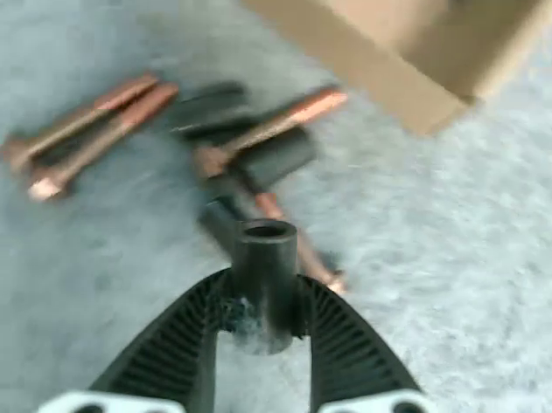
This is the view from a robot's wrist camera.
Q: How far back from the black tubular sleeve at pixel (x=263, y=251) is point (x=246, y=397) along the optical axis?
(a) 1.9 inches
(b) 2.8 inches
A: b
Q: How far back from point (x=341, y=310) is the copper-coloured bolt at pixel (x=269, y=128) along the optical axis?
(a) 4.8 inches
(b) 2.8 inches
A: b
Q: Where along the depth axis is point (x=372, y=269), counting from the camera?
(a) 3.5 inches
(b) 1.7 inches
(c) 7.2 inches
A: c
